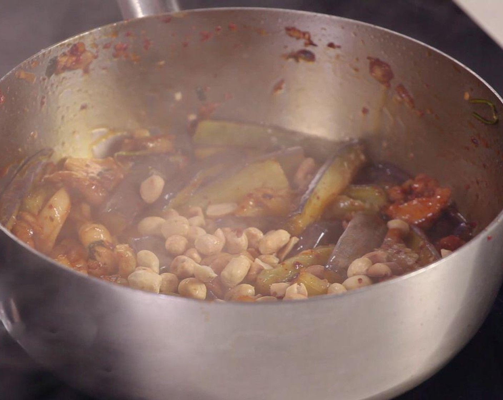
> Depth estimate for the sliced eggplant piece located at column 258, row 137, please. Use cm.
47.0cm
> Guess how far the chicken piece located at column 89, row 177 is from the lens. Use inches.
17.2in
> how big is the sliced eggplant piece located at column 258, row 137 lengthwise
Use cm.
6.9cm
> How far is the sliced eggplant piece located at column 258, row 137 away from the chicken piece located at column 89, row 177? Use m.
0.087m
